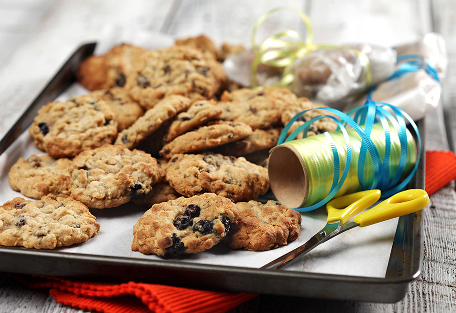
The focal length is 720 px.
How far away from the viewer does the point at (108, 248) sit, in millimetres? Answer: Depth: 508 millimetres.
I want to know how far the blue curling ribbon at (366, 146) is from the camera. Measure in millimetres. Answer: Estimated at 537 millimetres.
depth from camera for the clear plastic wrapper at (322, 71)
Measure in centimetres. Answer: Depth: 65.7 centimetres.
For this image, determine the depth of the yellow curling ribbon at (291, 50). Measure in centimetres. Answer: Somewhere near 70.9 centimetres.
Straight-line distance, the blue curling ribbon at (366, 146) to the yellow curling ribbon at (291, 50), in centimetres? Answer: Close to 20.2 centimetres.
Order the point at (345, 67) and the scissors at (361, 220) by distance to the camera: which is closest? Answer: That's the scissors at (361, 220).
